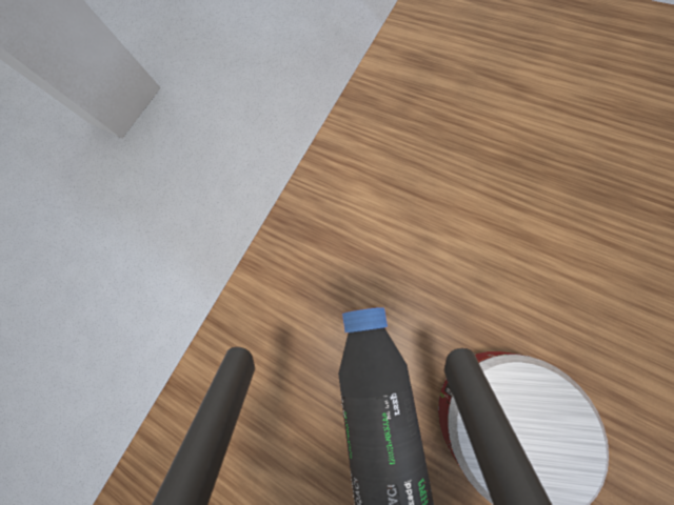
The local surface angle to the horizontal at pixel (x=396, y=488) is 8°.
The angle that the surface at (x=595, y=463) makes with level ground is 0°.
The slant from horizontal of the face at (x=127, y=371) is 0°.
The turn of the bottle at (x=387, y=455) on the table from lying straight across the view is 82°.
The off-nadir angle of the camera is 17°.
